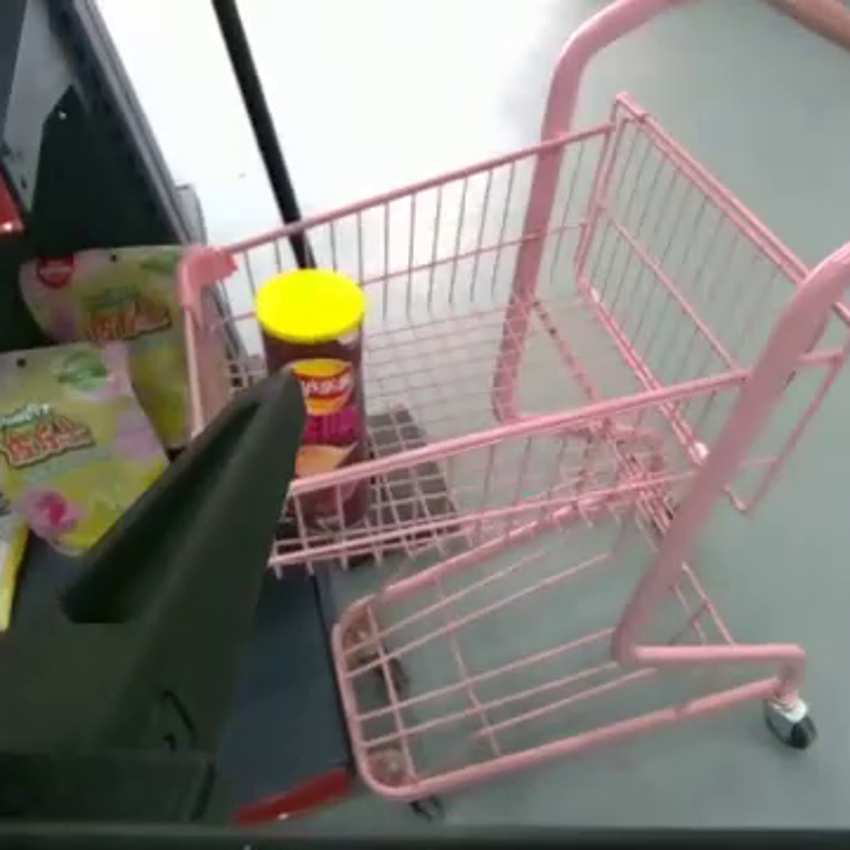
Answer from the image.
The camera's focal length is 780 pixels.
**Question:** To place a cup beside the yellow lid on the side away from the cart, should it go right or left of the yellow lid in the image?
a. left b. right
**Answer:** a

**Question:** Reading the image line by line, starting at the top like a page of text, which of the yellow lid or the cart comes earlier?
a. the yellow lid b. the cart
**Answer:** a

**Question:** With a depth crop keeping only points closer than some threshold, which of the yellow lid or the cart could be kept while the other is removed?
a. the yellow lid b. the cart
**Answer:** a

**Question:** Looking from the camera, where would a wedge on the cart stop it from drifting sideways into the yellow lid, left or right?
a. right b. left
**Answer:** b

**Question:** Would an on-camera flash light the yellow lid less strongly than the cart?
a. yes b. no
**Answer:** b

